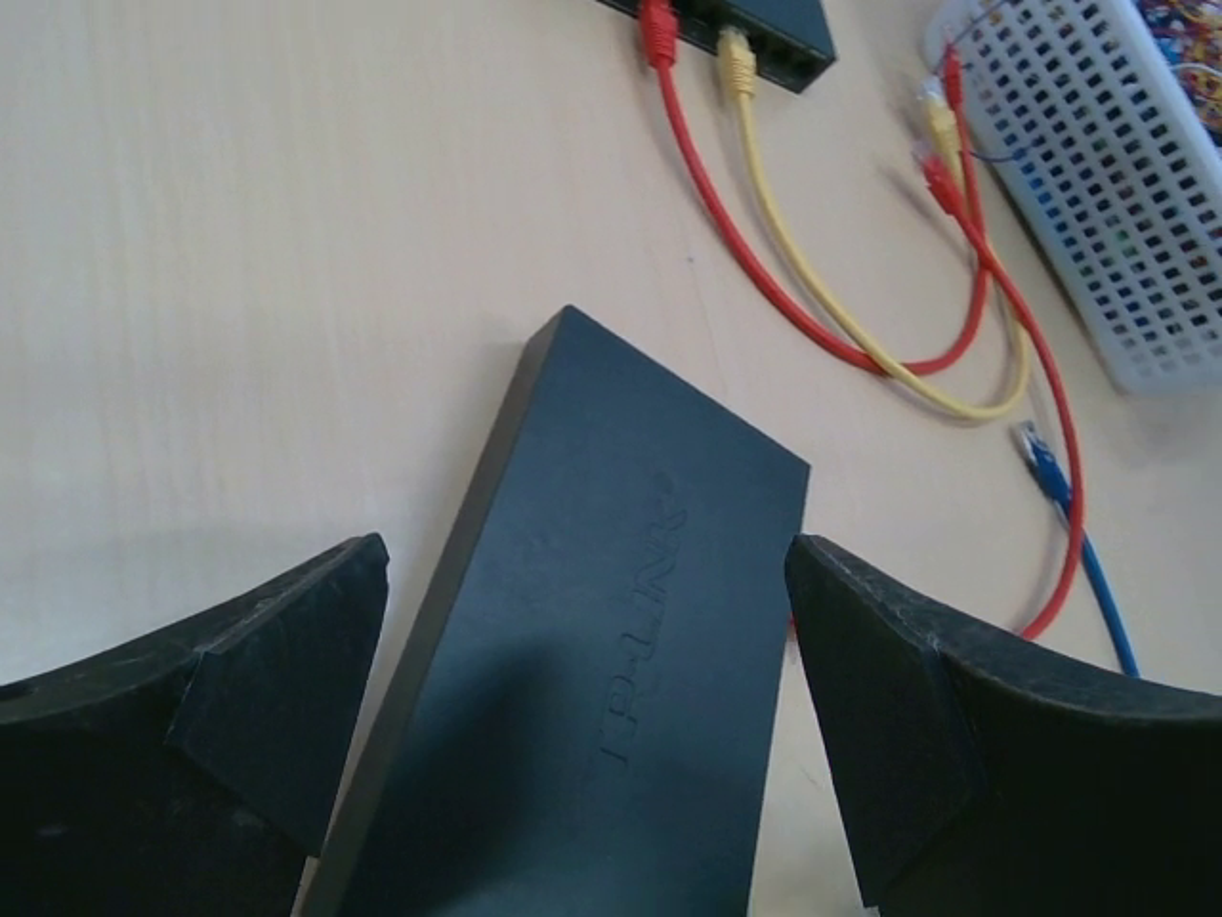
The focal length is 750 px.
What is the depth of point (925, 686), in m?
0.087
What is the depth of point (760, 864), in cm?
21.5
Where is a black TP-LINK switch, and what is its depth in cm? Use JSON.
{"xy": [787, 29], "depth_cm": 32.8}
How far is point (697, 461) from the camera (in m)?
0.219
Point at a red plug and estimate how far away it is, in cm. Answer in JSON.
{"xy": [663, 46], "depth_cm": 29.1}
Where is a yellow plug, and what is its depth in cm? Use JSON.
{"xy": [940, 119], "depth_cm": 41.0}
